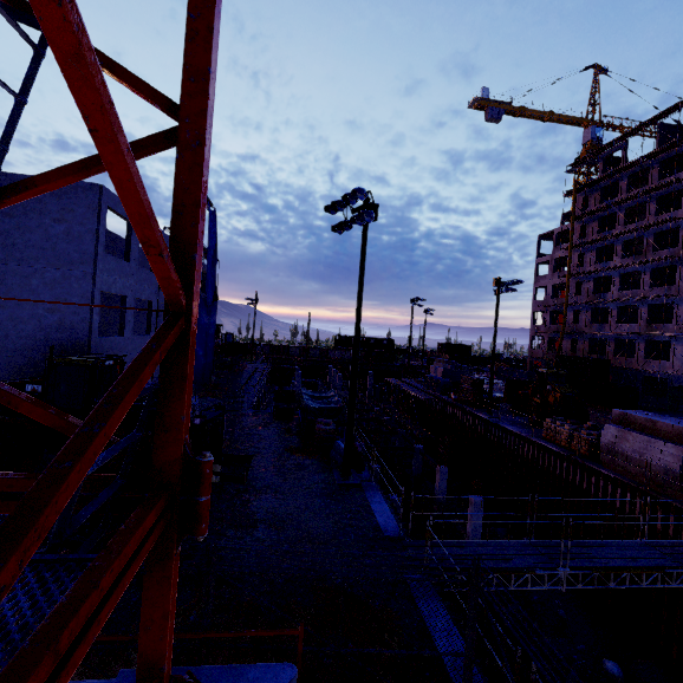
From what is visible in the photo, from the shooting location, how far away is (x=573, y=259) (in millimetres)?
54243

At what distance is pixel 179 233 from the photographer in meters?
2.44

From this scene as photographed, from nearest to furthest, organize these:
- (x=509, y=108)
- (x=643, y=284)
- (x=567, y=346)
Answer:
(x=643, y=284), (x=567, y=346), (x=509, y=108)

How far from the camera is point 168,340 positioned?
2.17 m

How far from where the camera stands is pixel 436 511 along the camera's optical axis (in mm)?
27464

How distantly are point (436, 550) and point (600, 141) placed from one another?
80.6 metres

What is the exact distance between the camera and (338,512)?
12.7 m

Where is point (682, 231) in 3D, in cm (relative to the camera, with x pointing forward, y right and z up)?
(3935, 3546, 1153)

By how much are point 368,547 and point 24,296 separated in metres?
17.6

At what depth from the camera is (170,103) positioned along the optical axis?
8.01 ft

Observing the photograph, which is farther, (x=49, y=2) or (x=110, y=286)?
(x=110, y=286)

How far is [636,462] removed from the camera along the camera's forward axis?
711 inches

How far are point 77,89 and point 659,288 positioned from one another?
53914mm

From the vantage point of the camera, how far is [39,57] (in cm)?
222

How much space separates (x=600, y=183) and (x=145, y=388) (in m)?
63.1

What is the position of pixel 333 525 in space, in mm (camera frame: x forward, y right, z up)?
(11874, -252, -5690)

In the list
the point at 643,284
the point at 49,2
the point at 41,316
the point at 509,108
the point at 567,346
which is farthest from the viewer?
the point at 509,108

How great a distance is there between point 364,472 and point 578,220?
54270 millimetres

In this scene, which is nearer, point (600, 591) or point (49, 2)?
point (49, 2)

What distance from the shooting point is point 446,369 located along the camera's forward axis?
154 feet

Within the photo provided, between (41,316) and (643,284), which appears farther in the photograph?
(643,284)

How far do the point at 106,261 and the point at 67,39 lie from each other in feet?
65.5

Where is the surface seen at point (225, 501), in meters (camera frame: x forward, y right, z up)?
(12.85, -3.93, -5.38)
